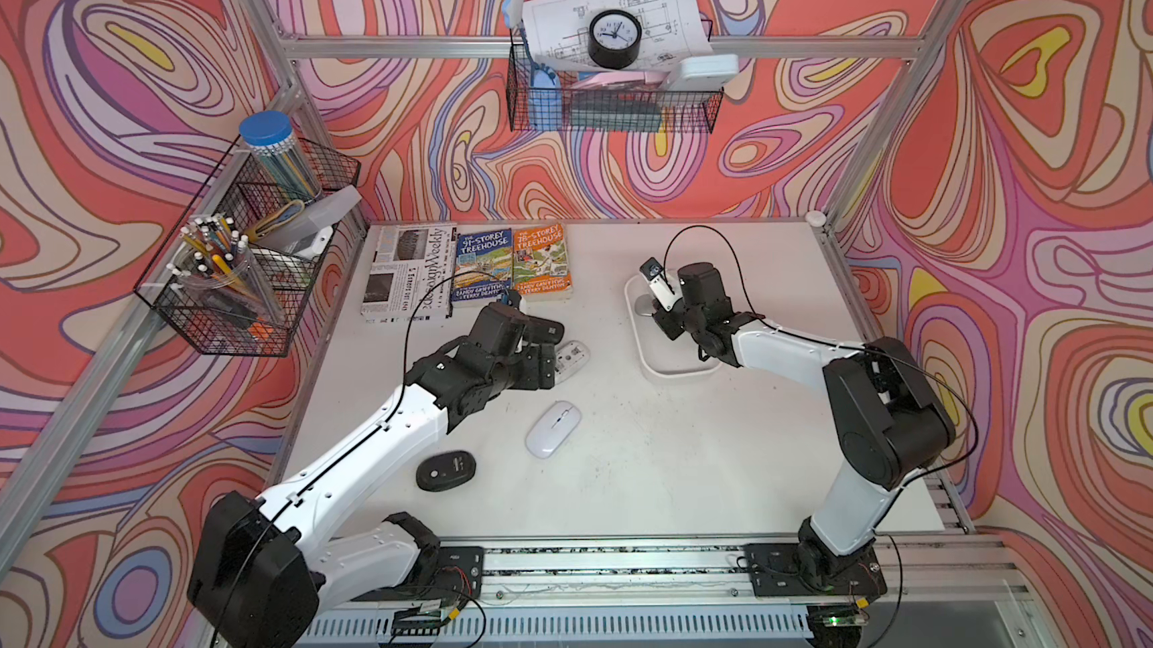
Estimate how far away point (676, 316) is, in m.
0.844
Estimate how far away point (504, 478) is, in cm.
84.1
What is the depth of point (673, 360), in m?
0.988
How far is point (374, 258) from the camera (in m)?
1.107
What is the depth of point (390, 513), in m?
0.667
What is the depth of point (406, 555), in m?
0.614
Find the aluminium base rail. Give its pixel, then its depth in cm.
(536, 591), 73.7 cm
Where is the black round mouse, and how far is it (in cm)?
(445, 470), 82.2 cm
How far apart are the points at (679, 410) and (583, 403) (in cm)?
18.1
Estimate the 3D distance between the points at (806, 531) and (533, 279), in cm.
67.0
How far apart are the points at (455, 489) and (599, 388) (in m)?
0.308
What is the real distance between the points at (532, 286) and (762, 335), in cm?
54.0
